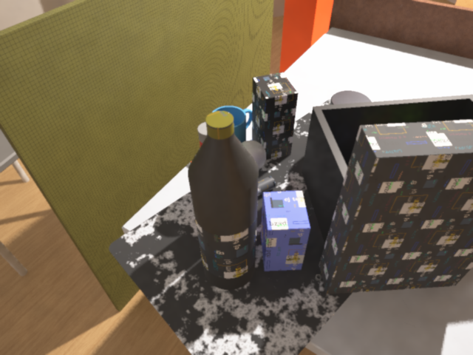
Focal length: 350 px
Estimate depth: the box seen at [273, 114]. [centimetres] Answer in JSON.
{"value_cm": 69.3}
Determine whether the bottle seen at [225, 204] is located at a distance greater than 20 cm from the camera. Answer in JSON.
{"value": true}
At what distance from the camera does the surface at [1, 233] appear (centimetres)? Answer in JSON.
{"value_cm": 150.5}
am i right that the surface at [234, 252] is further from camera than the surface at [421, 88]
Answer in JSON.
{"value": false}
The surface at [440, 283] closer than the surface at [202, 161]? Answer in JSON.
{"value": false}
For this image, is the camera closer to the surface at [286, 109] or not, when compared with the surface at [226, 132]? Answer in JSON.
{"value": false}
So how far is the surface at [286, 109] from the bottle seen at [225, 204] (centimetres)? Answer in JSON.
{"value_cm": 34.7}
